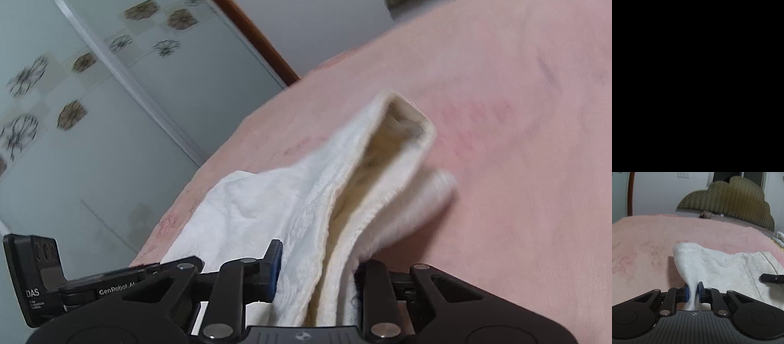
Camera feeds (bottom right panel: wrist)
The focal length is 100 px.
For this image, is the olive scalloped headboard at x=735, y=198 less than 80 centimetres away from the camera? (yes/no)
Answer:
no
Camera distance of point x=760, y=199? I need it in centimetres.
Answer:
130.1 centimetres.
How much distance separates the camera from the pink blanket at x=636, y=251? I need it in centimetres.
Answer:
It's roughly 24.9 centimetres from the lens.
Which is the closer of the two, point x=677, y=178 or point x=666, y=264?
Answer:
Point x=666, y=264 sits closer.
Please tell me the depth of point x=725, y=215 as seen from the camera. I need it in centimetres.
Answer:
Roughly 142.1 centimetres from the viewpoint.
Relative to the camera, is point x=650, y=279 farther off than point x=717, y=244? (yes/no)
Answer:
no
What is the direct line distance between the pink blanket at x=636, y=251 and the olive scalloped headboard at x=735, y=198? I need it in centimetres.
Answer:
About 157.7 centimetres.
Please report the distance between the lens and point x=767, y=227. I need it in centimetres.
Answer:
I'd say 163.6 centimetres.
